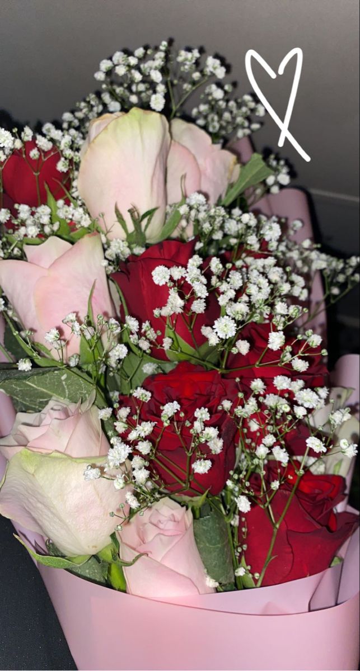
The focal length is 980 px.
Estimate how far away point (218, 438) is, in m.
0.47
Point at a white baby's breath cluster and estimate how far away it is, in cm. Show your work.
Pixel: (165, 90)
Opposite edges: (64, 113), (254, 97)
Apparent size = sqrt((254 - 64)**2 + (113 - 97)**2) = 191 px
Physical size ~ 11.7 cm
Depth = focal length * physical size / apparent size = 980 * 11.7 / 191 = 60.0 cm
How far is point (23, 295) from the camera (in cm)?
47.1
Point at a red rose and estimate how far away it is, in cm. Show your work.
Pixel: (177, 445)
Opposite edges: (181, 363), (197, 493)
Apparent size = sqrt((197 - 181)**2 + (493 - 363)**2) = 131 px
Physical size ~ 6.3 cm
Depth = focal length * physical size / apparent size = 980 * 6.3 / 131 = 47.1 cm
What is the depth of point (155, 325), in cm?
48.5
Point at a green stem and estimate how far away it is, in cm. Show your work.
Pixel: (281, 521)
Opposite edges: (256, 586), (308, 447)
Apparent size = sqrt((308 - 256)**2 + (586 - 447)**2) = 148 px
Physical size ~ 7.3 cm
Depth = focal length * physical size / apparent size = 980 * 7.3 / 148 = 48.3 cm
